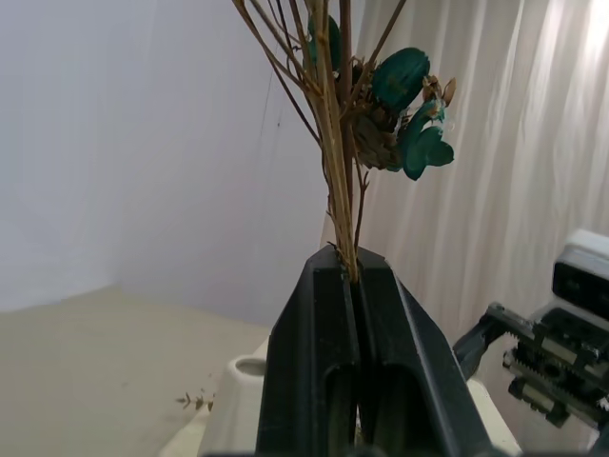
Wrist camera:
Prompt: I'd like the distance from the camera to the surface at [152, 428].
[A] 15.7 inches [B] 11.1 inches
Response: A

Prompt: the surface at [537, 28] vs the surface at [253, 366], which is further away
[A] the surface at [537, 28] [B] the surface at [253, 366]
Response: A

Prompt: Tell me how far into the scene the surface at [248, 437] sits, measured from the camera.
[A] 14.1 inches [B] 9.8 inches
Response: B

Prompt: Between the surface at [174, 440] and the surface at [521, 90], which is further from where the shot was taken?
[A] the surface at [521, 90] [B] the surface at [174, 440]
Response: A

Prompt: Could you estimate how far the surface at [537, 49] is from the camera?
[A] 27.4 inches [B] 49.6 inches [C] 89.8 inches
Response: B

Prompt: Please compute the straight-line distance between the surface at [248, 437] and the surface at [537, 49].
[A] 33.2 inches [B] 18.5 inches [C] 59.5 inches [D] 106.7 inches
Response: C

